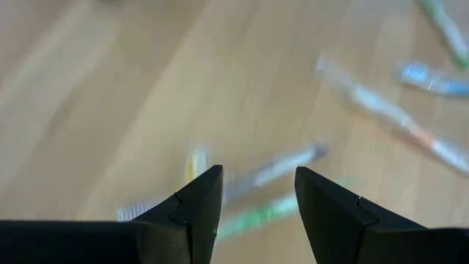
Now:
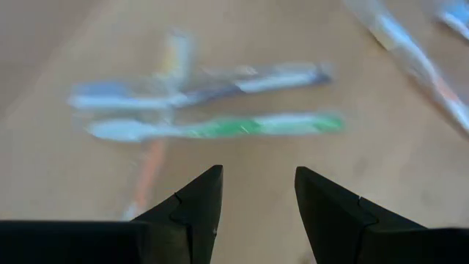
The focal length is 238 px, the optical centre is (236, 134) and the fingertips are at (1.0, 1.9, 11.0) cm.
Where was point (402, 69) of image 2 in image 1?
[385, 128]
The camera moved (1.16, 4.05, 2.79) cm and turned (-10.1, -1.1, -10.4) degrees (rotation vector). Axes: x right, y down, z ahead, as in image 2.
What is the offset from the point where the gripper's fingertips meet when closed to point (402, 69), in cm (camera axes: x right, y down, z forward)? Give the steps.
Same point in image 1: (385, 128)
Lens distortion: small
With the camera's turn undone = (385, 128) rotated by (10.1, 1.1, 10.4) degrees = (395, 114)
Shift in y = 114 - 69 = 45 px
Pixels from centre = 114 - 134 = -20 px
Depth = (focal length * move down - pixels from centre * move ahead) / shift = (238 * 4.05 - (-20) * 2.79) / 45 = (963.9 - (-55.8)) / 45 = 1019.7 / 45 = 22.7 cm
Right of the camera ≈ 16.0 cm
Down from the camera ≈ -6.3 cm
Offset = (right, down, depth) - fingertips = (16.0, -6.3, 22.7) - (1.0, 1.9, 11.0) = (15.0, -8.2, 11.7) cm
Between the fingers? no
